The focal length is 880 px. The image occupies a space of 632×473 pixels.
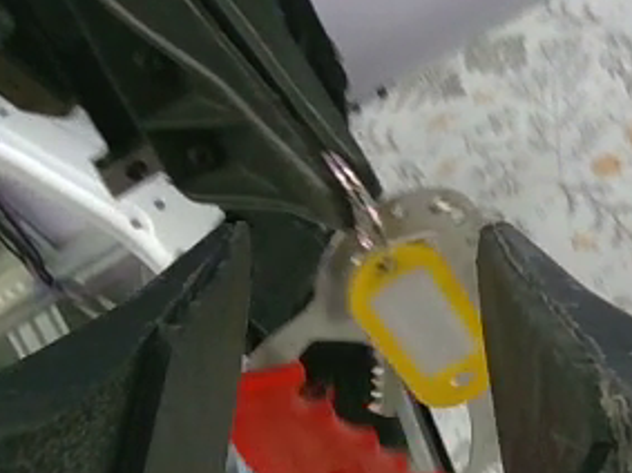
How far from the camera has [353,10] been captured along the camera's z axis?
2.662ft

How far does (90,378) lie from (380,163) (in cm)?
66.5

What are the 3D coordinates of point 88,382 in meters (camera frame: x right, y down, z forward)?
(-0.021, 0.013, 0.084)

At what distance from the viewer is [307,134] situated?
0.190 m

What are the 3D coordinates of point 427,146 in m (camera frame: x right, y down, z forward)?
(0.093, -0.076, 0.724)

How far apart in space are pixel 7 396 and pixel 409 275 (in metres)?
0.109

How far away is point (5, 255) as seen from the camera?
95.2 centimetres

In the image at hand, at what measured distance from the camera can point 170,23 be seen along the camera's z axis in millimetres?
200

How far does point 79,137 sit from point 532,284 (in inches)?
18.43

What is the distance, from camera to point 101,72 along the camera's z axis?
0.237 meters

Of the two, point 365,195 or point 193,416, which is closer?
point 193,416

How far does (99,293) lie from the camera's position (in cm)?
85.3

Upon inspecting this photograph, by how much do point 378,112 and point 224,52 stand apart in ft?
1.962

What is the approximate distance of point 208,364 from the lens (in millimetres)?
121

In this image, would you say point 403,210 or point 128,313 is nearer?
point 128,313

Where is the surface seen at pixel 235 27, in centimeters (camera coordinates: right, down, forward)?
(-1.9, -4.8, 20.0)

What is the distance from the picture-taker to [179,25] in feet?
0.655

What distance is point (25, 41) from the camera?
340 millimetres

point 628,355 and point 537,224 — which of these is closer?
point 628,355

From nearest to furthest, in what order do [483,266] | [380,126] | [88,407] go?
1. [88,407]
2. [483,266]
3. [380,126]

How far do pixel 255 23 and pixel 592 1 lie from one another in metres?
0.609

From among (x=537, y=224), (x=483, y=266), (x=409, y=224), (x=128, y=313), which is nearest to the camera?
(x=128, y=313)

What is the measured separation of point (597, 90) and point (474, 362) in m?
0.533
